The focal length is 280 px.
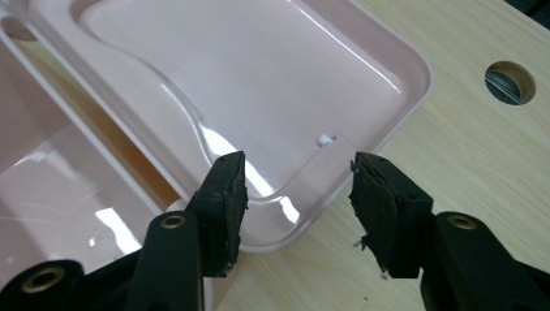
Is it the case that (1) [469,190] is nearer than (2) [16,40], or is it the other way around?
(2) [16,40]

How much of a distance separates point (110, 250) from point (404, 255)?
0.24 metres

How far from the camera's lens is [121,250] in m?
0.23

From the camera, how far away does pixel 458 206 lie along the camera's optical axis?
24.6 centimetres

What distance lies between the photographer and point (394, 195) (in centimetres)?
7.4

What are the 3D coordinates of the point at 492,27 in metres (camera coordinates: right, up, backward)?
(0.231, 0.136, -0.300)

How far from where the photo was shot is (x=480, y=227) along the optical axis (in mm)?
66

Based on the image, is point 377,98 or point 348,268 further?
point 348,268

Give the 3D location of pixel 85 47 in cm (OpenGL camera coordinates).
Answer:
(-10.9, 6.2, -16.1)

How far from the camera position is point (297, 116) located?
172mm

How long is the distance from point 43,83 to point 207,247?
0.12 m

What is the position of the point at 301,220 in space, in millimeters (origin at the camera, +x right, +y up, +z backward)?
(13, -31, -133)

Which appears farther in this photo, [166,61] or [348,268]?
[348,268]

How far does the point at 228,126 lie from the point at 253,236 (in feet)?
0.24

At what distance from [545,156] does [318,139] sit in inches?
9.57

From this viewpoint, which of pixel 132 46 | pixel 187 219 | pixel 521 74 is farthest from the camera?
pixel 521 74

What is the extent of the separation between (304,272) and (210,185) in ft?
0.59

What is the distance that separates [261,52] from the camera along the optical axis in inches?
7.38

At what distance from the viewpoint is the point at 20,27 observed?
0.482 feet

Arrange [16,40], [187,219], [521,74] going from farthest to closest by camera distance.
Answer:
[521,74] → [16,40] → [187,219]

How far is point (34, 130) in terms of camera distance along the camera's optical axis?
9.25 inches

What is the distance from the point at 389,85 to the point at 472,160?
0.460ft

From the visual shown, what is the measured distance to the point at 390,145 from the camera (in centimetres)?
26.1
